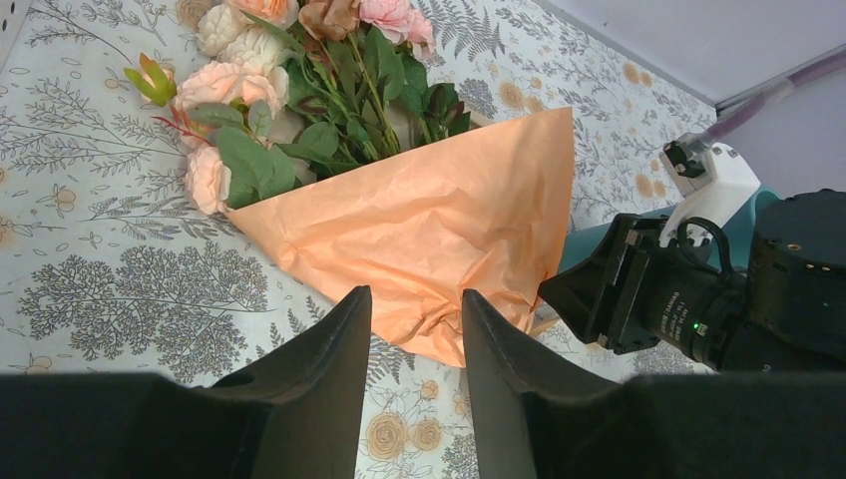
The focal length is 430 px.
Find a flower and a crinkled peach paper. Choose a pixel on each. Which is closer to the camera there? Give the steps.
Flower: pixel (210, 175), depth ≈ 31.2 cm
Crinkled peach paper: pixel (442, 222), depth ≈ 37.7 cm
Depths: 31.2 < 37.7
Answer: flower
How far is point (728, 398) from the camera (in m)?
0.032
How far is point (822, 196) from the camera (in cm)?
19.8
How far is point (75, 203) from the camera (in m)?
0.305
